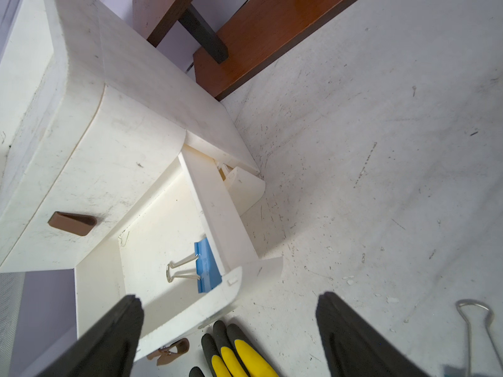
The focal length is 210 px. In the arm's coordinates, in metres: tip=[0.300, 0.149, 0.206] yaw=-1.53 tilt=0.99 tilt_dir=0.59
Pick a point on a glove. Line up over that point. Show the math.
Glove: at (231, 354)
Going straight down, the gripper lands at: (335, 279)
Error right in the image ≈ -0.127 m
Error up in the image ≈ -0.086 m
Image right, in the arm's axes = (cos(yaw), sin(yaw)) = (cos(-1.53), sin(-1.53)) = (0.041, -0.999)
Image up, in the arm's axes = (-sin(yaw), cos(yaw)) = (0.999, 0.041)
Move = error right × image right + error up × image up = -0.127 × (0.041, -0.999) + (-0.086) × (0.999, 0.041) = (-0.091, 0.123) m
New position = tip + move = (0.300, 0.149) + (-0.091, 0.123) = (0.209, 0.272) m
Distance to move = √((-0.091)² + 0.123²) = 0.153 m
Lined up to begin with (within 0.02 m)? 0.153 ≥ 0.02, so no
